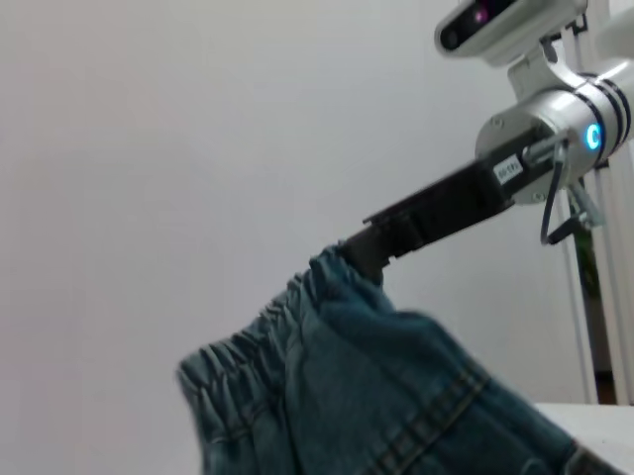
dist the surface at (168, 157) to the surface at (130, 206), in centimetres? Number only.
6.0
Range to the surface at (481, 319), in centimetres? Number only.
94.6
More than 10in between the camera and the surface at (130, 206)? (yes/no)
Yes
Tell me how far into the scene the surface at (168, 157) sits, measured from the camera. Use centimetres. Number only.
53.4
